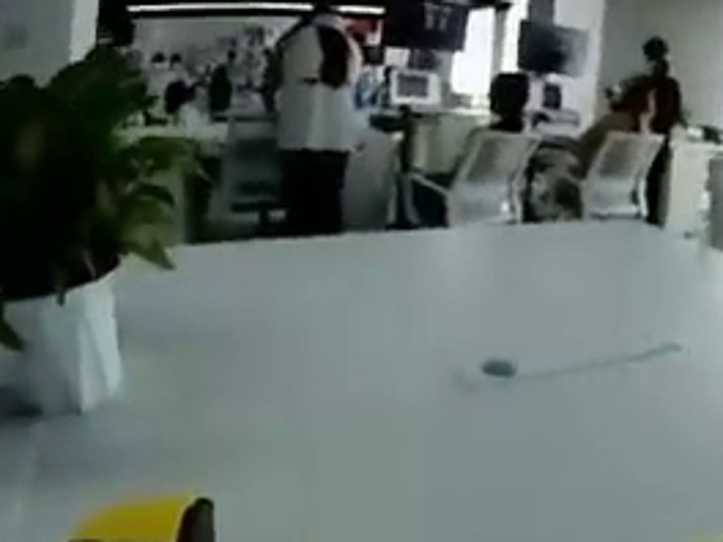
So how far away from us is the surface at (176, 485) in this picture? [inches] Around 17.1 inches.
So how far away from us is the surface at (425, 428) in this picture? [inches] Around 20.2 inches.
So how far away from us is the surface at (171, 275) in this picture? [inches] Around 35.5 inches.
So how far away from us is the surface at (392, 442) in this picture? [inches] Around 19.5 inches.
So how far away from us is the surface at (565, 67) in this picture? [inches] Around 136.1 inches.
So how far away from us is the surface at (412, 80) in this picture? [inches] Around 133.7 inches.
